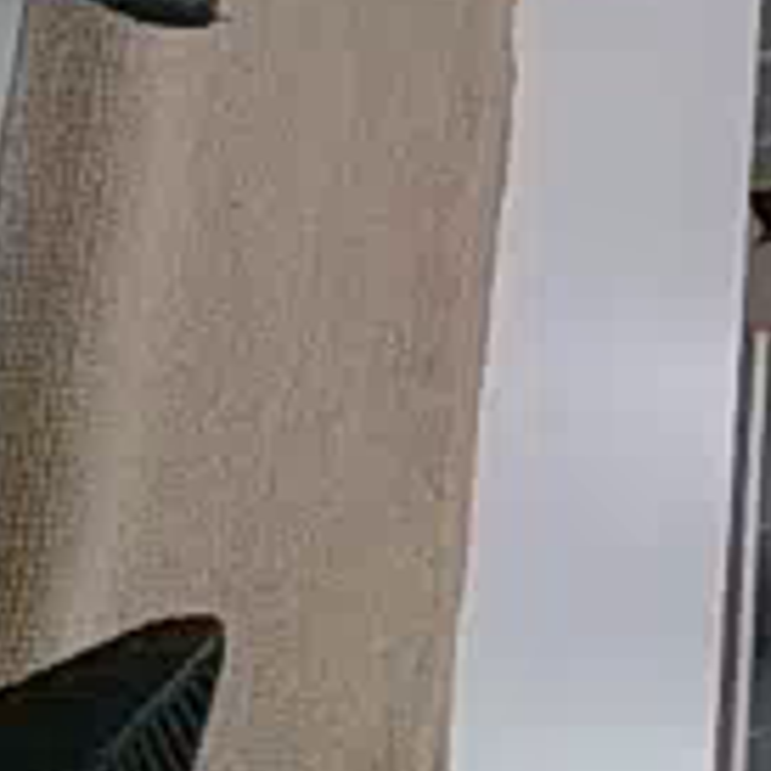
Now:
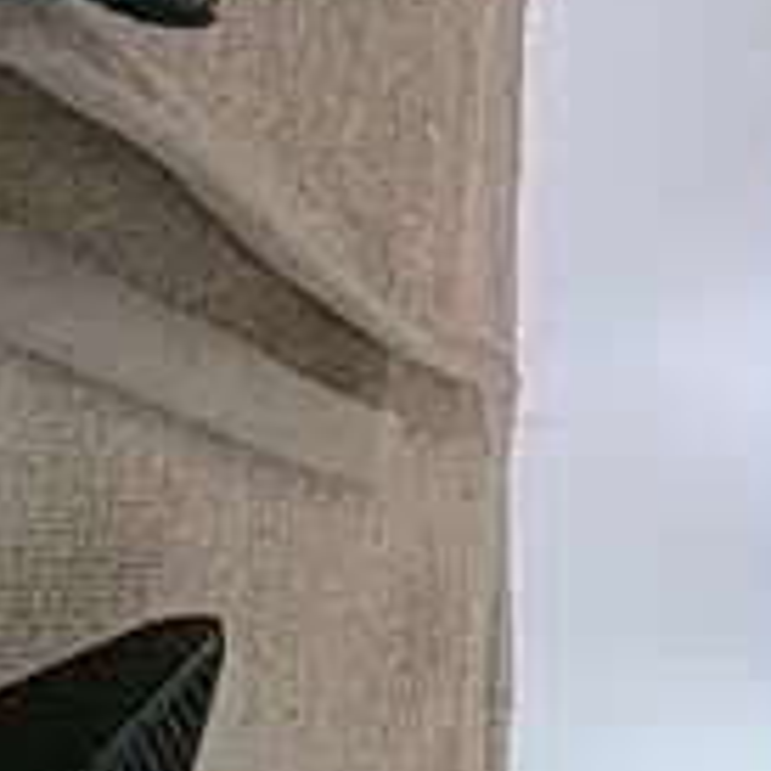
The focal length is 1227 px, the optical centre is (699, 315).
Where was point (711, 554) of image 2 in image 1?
[624, 689]
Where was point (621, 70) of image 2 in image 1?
[581, 258]
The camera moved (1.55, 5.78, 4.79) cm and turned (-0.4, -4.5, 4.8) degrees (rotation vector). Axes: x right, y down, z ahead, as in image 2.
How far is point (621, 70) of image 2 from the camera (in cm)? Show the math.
Match in image 1: (581, 258)
Lens distortion: small
Corrected for the turn = (581, 258) rotated by (0.4, 4.5, -4.8) degrees = (673, 256)
Parallax in y = 256 - 70 = 186 px
Pixels from centre = 256 - 315 = -59 px
Depth = (focal length * move down - pixels from centre * move ahead) / parallax = (1227 * 5.78 - (-59) * 4.79) / 186 = (7092.06 - (-282.61)) / 186 = 7374.67 / 186 = 39.6 cm
